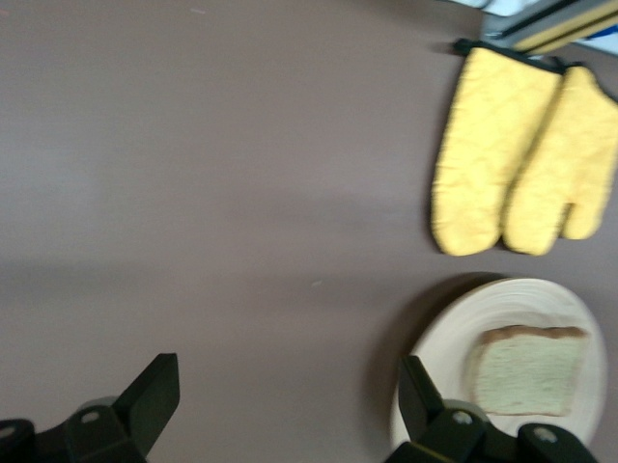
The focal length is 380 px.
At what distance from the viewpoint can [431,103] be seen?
1.363ft

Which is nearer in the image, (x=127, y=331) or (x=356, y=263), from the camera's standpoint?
(x=127, y=331)

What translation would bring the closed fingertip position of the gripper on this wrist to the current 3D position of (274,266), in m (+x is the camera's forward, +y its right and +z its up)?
(0.220, -0.028, 0.030)

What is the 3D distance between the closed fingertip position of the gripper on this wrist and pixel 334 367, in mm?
269

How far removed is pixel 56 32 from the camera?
0.31 m

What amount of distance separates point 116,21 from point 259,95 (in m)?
0.13

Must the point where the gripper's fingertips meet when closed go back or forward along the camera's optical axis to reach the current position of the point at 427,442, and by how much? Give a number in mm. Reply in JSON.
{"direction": "back", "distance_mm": 70}

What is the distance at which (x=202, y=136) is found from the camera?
351 mm

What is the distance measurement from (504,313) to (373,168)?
23.5 cm

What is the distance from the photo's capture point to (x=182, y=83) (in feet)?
1.12

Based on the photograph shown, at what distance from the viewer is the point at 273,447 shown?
0.41 m

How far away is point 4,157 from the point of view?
1.010ft

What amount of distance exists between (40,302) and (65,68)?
20.4cm

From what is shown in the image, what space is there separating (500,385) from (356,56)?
40.8 cm

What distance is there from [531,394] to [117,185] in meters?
0.52

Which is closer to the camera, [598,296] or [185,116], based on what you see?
[185,116]

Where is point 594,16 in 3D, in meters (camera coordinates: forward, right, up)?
(0.335, 0.253, 0.197)

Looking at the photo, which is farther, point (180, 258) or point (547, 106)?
point (547, 106)

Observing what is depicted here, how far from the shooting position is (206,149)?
353 millimetres

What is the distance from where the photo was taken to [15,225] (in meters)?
0.32

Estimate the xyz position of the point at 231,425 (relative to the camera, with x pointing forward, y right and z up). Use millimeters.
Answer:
(390, -85, -199)

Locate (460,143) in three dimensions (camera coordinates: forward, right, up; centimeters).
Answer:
(41.2, 16.4, 10.2)

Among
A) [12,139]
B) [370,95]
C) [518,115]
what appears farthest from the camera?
[518,115]

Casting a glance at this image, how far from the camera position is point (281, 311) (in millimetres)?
392

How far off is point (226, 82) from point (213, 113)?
32 mm

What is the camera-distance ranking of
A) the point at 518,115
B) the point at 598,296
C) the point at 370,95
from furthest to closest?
the point at 598,296 → the point at 518,115 → the point at 370,95

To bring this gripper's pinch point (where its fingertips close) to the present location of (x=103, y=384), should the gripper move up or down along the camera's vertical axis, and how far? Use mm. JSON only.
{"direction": "down", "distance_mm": 78}
